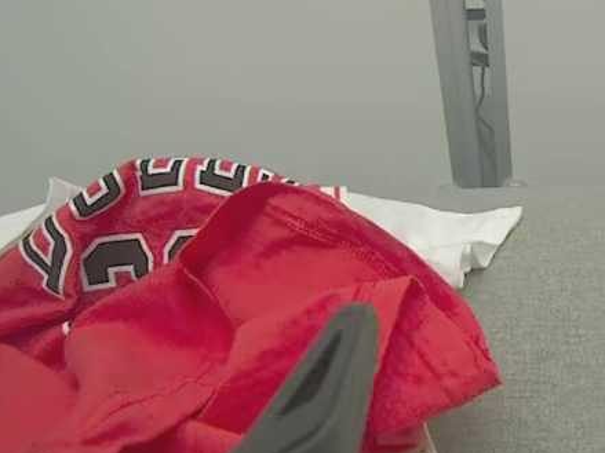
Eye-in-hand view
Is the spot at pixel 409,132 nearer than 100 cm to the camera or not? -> yes
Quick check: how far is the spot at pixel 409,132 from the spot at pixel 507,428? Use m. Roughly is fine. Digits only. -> 0.57
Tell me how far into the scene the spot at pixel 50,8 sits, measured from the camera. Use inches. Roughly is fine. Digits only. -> 34
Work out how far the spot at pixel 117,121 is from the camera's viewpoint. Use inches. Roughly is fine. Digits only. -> 35
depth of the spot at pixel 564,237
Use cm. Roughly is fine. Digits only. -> 36
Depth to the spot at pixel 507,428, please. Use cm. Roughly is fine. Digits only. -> 24
